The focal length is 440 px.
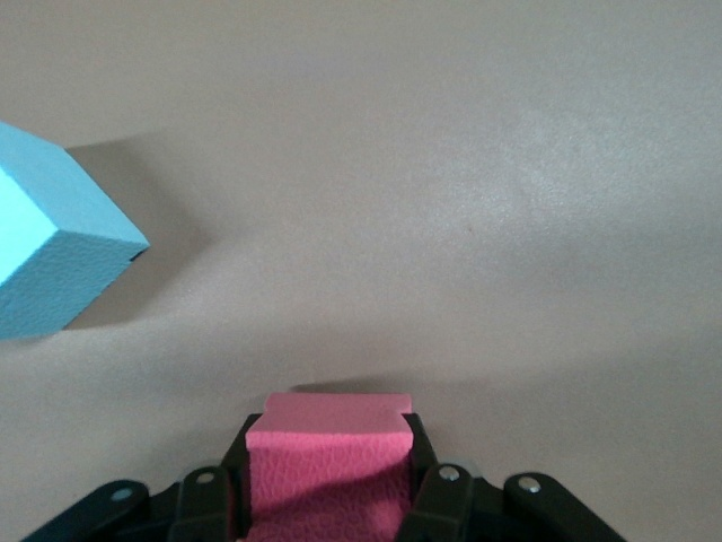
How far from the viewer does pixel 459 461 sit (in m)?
0.190

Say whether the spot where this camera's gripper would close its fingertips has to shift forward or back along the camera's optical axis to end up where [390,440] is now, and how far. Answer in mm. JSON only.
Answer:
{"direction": "back", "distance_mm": 36}

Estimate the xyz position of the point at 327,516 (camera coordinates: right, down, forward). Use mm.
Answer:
(-10, 71, 126)

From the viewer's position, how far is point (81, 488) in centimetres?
19.6

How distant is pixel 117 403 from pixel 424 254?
15.3 centimetres

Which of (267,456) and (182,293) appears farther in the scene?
(182,293)

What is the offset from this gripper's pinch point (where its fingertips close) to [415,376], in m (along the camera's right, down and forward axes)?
(0.034, -0.014, 0.028)

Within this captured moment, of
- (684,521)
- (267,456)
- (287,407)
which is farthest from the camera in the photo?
(684,521)

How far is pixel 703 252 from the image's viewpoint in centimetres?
18.7

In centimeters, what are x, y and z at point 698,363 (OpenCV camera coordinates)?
(14.5, 3.9, 18.7)

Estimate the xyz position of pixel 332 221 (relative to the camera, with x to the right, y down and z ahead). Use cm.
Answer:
(-1.4, -2.3, 19.4)

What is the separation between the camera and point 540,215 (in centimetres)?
19.0

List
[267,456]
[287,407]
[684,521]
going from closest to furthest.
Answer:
[267,456] < [287,407] < [684,521]

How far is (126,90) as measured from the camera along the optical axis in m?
0.198

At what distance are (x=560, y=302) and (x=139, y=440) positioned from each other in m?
0.197

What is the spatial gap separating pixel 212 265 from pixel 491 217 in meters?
0.125

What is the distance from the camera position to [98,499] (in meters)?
0.103

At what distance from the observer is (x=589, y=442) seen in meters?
0.189

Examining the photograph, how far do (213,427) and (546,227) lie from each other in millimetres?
172

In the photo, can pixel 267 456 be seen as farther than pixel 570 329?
No

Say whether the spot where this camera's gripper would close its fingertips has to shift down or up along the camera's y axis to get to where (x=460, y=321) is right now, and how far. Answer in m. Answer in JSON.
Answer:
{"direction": "up", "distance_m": 0.039}

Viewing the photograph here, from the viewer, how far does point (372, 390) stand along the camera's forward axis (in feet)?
0.631

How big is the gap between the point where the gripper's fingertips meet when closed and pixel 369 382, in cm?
3.4

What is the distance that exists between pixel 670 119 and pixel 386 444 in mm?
183

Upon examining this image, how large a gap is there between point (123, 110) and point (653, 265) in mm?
247

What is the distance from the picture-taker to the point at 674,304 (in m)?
0.188
